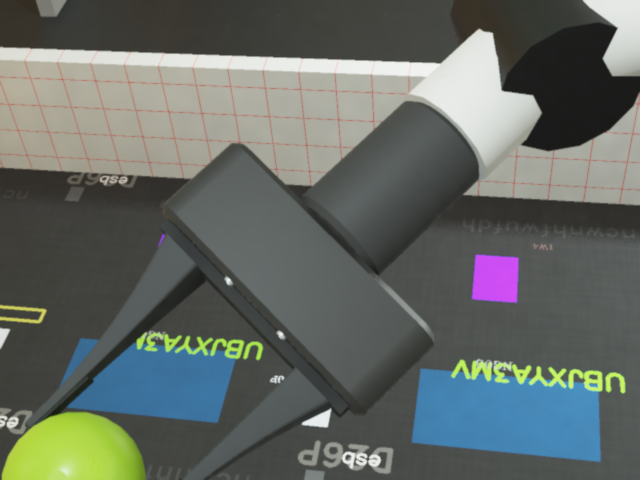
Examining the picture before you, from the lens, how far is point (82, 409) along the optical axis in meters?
0.842

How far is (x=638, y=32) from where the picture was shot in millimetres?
438

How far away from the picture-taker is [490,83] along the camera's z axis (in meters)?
0.453

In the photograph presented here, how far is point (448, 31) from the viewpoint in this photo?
2.458m

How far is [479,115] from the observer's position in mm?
450

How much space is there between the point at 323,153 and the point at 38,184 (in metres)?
0.310

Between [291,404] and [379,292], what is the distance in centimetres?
6.2

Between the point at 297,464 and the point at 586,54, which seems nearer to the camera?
the point at 586,54

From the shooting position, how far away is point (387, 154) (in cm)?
44.7

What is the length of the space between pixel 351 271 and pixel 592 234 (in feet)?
1.832

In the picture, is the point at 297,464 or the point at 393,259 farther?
the point at 297,464

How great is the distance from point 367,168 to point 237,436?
13.1cm

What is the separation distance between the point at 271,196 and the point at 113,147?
0.614m

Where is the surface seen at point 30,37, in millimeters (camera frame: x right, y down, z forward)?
(-749, -524, 2579)

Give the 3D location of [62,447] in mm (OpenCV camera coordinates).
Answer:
(-106, 85, 409)

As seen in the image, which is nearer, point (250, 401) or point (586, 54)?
point (586, 54)

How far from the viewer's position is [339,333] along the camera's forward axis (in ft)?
1.422

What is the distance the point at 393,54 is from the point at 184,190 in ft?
6.599

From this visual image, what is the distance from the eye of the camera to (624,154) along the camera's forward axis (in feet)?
3.037

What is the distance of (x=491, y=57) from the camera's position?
45.7 centimetres

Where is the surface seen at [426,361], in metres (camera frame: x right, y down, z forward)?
(0.091, 0.104, 0.851)
